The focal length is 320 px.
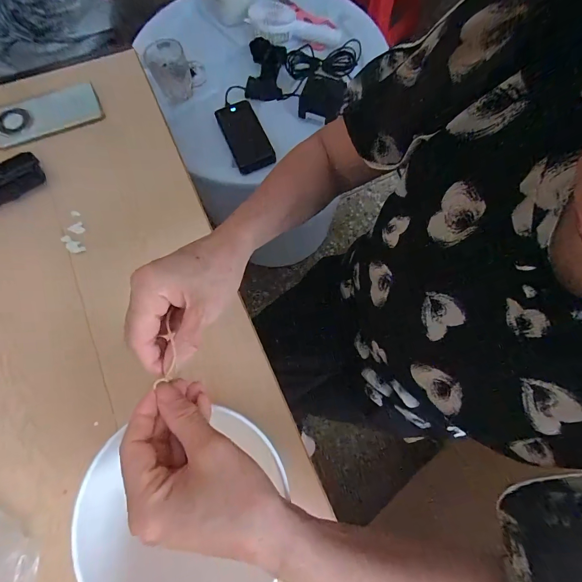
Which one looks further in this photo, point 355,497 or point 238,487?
point 355,497

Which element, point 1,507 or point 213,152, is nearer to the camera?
point 1,507

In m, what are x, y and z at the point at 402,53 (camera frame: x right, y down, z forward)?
(0.113, -0.240, 0.323)

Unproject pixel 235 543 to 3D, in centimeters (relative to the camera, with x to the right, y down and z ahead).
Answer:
(-3.2, 14.6, 18.4)

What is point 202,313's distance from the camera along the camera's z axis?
9.80 inches

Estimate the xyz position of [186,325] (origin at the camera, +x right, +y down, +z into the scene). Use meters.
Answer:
(-0.082, 0.027, 0.250)

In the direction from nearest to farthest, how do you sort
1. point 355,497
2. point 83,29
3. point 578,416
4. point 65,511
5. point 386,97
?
point 578,416, point 386,97, point 65,511, point 355,497, point 83,29

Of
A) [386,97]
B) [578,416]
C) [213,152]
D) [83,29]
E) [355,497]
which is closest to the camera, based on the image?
[578,416]

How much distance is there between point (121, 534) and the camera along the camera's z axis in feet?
0.775

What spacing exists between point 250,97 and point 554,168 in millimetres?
633

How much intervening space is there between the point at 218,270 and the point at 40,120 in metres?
0.494

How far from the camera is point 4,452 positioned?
37.2 centimetres

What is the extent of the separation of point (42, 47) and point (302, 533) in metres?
1.288

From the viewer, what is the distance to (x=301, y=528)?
202 millimetres

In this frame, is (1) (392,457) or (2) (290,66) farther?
(2) (290,66)

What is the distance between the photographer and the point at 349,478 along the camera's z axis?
1.549 ft

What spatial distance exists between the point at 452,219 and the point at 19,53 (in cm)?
120.4

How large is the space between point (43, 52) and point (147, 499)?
122.5 cm

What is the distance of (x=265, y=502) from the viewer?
20.3 cm

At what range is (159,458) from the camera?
0.230 metres

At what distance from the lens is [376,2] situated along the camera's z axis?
3.848ft

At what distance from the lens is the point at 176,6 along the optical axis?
0.718 meters

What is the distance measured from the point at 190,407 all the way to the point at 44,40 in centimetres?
117.8
